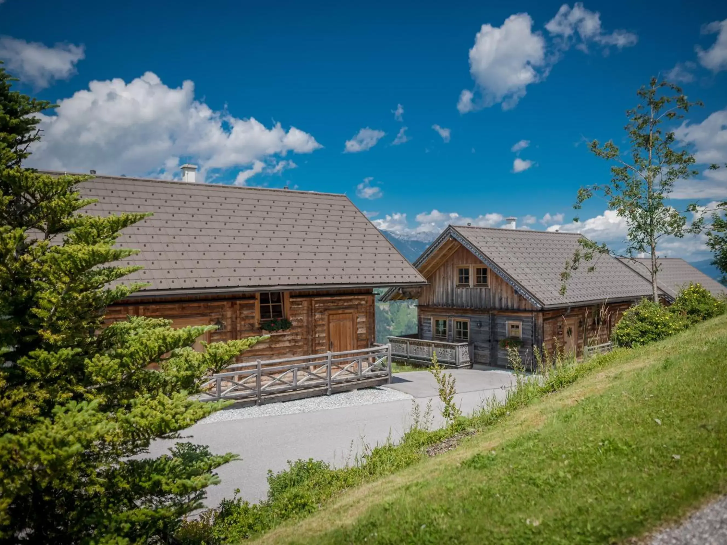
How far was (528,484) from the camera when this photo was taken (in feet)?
20.1

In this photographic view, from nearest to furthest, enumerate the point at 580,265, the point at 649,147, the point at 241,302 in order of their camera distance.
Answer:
the point at 241,302 < the point at 649,147 < the point at 580,265

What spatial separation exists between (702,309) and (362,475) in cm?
1390

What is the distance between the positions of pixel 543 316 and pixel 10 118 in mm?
22064

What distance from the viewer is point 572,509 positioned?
5295mm

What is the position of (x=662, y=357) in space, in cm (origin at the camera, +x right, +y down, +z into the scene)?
(673, 192, 1095)

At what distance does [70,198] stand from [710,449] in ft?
27.9

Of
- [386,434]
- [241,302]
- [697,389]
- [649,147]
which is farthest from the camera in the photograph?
[649,147]

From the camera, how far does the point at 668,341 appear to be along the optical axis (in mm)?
13545

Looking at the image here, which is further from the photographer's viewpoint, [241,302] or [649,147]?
[649,147]

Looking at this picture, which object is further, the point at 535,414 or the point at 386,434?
the point at 386,434

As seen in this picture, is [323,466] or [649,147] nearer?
[323,466]

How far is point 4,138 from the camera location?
6.17 meters

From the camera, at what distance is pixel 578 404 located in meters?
8.88

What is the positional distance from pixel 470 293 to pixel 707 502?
2125cm

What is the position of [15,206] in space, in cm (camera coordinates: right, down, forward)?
(-459, -87, 648)

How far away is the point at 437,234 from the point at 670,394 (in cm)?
1973

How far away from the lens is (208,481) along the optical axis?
6.10m

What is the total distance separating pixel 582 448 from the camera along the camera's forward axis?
661cm

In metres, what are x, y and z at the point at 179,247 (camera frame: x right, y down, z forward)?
(-6.55, -0.87, 17.40)

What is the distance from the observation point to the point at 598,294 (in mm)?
26629

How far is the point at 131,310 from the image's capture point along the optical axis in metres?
15.5

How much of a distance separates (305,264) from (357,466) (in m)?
10.6
